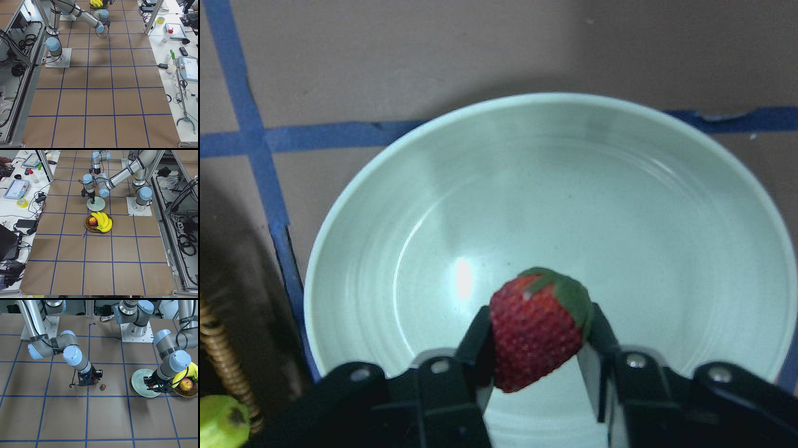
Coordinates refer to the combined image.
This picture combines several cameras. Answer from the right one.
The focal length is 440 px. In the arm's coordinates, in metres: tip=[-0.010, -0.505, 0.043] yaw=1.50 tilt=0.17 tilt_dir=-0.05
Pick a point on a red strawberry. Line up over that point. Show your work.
Red strawberry: pixel (537, 328)
Where the gripper would land: (538, 328)
Offset right in the image ≈ -0.002 m
Offset up in the image ≈ 0.016 m
Image right, in the arm's axes = (cos(yaw), sin(yaw)) = (cos(1.50), sin(1.50)) = (0.071, 0.997)
Image up, in the arm's axes = (-sin(yaw), cos(yaw)) = (-0.997, 0.071)
Move = offset right × image right + offset up × image up = -0.002 × (0.071, 0.997) + 0.016 × (-0.997, 0.071) = (-0.016, -0.001) m
Target = tip + move = (-0.010, -0.505) + (-0.016, -0.001) = (-0.026, -0.506) m
Distance to move = √((-0.016)² + (-0.001)²) = 0.016 m
Lined up to begin with (within 0.02 m)? 0.016 < 0.02, so yes
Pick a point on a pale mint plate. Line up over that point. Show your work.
Pale mint plate: pixel (387, 187)
Where the gripper would land: (538, 328)
Offset right in the image ≈ -0.055 m
Offset up in the image ≈ 0.047 m
Image right, in the arm's axes = (cos(yaw), sin(yaw)) = (cos(1.50), sin(1.50)) = (0.071, 0.997)
Image up, in the arm's axes = (-sin(yaw), cos(yaw)) = (-0.997, 0.071)
Move = offset right × image right + offset up × image up = -0.055 × (0.071, 0.997) + 0.047 × (-0.997, 0.071) = (-0.051, -0.051) m
Target = tip + move = (-0.010, -0.505) + (-0.051, -0.051) = (-0.061, -0.556) m
Distance to move = √((-0.051)² + (-0.051)²) = 0.072 m
Lined up to begin with (within 0.02 m)? 0.072 ≥ 0.02, so no
